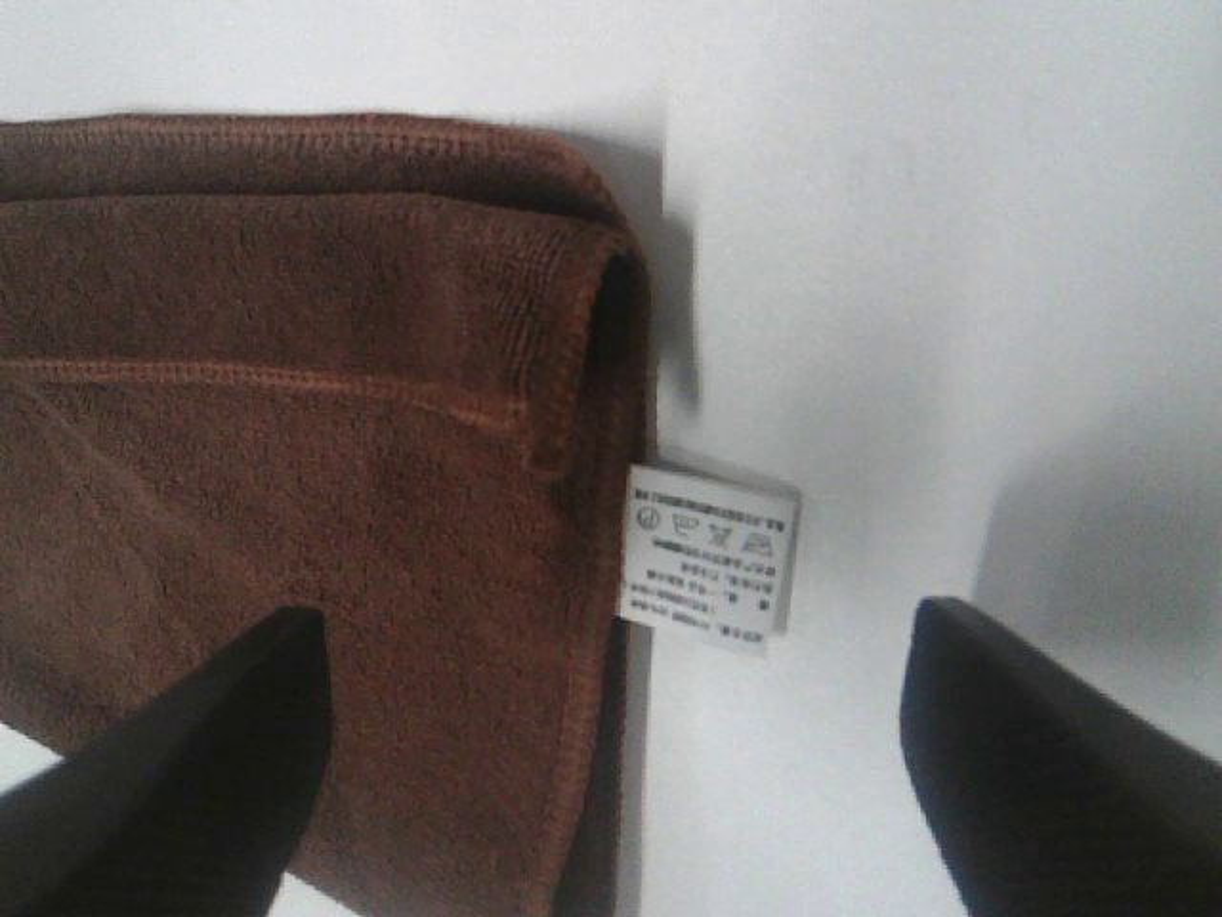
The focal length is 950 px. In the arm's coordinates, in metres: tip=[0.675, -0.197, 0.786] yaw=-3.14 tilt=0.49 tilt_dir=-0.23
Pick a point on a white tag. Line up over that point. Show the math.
White tag: pixel (707, 554)
Spot straight below the gripper: (679, 604)
Offset right in the picture ≈ 0.004 m
Offset up in the picture ≈ 0.008 m
Picture right, in the arm's axes = (cos(yaw), sin(yaw)) = (cos(-3.14), sin(-3.14)) = (-1.000, -0.002)
Picture up, in the arm's axes = (-sin(yaw), cos(yaw)) = (0.002, -1.000)
Move = offset right · picture right + offset up · picture up = 0.004 · (-1.000, -0.002) + 0.008 · (0.002, -1.000) = (-0.004, -0.008) m
Target = tip + move = (0.675, -0.197) + (-0.004, -0.008) = (0.671, -0.205) m
Distance to move = √((-0.004)² + (-0.008)²) = 0.009 m
Already lined up (within 0.02 m)? 0.009 < 0.02, so yes
